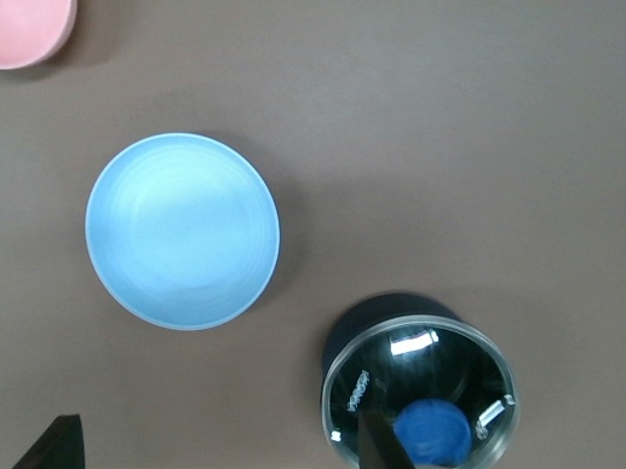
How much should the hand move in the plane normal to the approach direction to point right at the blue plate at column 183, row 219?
0.057 meters to the left / 0.055 meters up.
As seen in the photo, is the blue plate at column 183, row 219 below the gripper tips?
No.
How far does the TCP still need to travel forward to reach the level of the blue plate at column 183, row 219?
0.330 meters.
